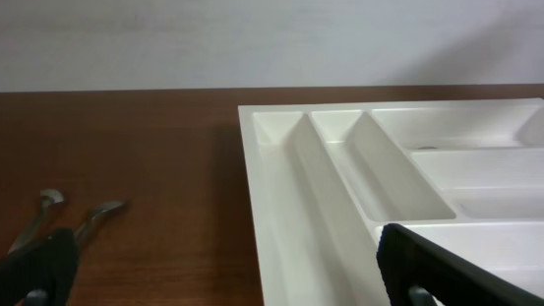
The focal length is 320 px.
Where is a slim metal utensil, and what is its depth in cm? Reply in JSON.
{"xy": [53, 198], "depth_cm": 35.2}
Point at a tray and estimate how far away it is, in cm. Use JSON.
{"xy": [318, 191], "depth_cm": 35.4}
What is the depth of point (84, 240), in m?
0.307
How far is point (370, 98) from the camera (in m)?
0.576
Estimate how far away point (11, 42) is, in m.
0.568
